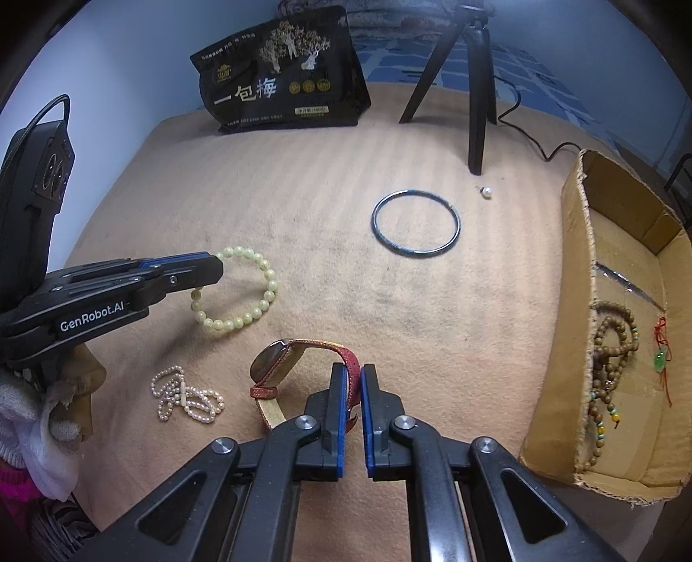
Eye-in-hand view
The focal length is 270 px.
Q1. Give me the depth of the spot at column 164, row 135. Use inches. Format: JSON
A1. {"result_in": 15.4}

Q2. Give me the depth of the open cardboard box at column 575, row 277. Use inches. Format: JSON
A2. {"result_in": 4.8}

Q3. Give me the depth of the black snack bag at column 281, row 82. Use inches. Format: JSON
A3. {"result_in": 9.7}

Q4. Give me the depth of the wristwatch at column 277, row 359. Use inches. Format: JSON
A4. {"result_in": 5.1}

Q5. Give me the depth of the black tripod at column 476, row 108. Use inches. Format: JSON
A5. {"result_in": 7.2}

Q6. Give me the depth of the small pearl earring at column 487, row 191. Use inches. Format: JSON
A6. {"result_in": 7.9}

